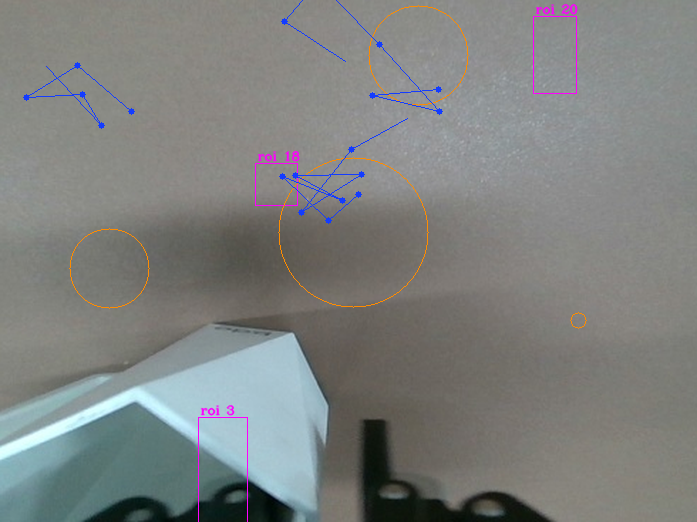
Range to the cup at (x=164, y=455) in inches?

It's about 7.8 inches away.

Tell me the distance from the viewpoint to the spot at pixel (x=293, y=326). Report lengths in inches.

Around 8.3 inches.

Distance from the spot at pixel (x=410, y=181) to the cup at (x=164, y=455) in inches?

Roughly 5.2 inches.

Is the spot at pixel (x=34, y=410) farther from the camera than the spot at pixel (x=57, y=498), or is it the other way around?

The spot at pixel (x=34, y=410), I'd say.

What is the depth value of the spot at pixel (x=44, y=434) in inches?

4.6 inches or so.

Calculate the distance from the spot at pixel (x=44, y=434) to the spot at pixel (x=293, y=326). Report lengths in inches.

About 4.1 inches apart.

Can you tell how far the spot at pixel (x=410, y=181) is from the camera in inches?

Roughly 7.9 inches.

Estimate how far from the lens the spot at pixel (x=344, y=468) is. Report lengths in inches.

Its depth is about 8.6 inches.

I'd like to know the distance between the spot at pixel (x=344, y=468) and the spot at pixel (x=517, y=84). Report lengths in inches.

The distance is about 6.3 inches.

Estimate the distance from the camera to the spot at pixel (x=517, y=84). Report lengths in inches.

Approximately 7.6 inches.

